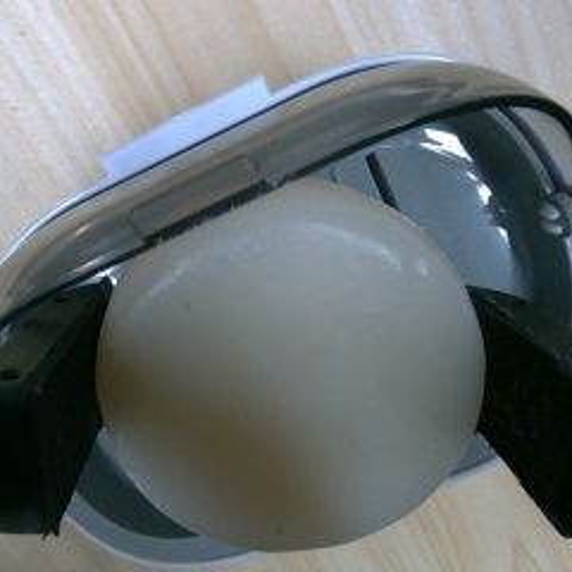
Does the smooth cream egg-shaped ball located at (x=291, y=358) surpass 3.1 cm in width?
yes
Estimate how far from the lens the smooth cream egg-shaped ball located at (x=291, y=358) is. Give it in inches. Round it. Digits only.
3
